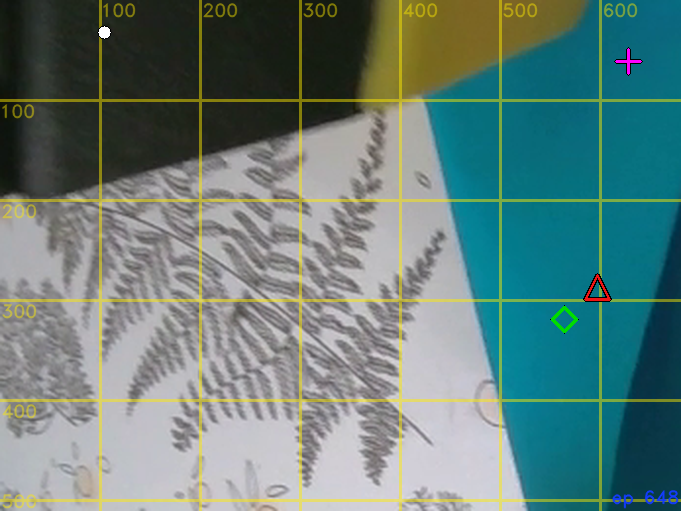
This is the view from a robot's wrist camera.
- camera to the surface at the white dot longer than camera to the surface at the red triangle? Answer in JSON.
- {"value": false}
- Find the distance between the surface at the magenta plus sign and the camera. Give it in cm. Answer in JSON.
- {"value_cm": 11.0}
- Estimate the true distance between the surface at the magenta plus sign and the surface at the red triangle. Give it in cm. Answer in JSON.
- {"value_cm": 3.2}
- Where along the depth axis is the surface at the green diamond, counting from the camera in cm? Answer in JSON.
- {"value_cm": 11.7}
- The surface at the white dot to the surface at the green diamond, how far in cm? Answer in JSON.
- {"value_cm": 7.8}
